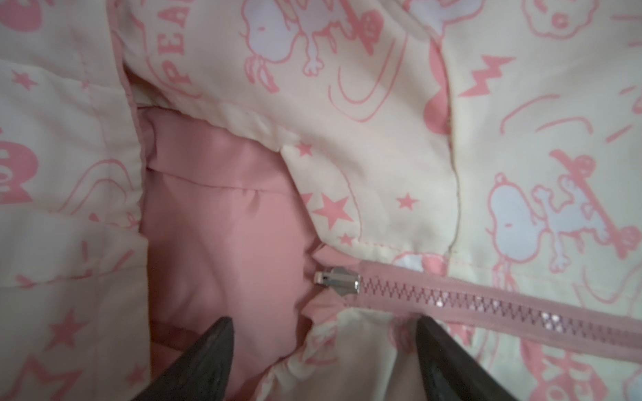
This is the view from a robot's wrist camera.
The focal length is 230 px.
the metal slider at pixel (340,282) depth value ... 97 mm
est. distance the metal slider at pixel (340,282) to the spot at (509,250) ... 67 mm
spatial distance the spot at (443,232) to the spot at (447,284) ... 20 mm
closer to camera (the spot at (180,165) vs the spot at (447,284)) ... the spot at (447,284)
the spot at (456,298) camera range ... 92 mm
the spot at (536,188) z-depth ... 87 mm
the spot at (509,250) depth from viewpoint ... 89 mm
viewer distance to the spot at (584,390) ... 89 mm
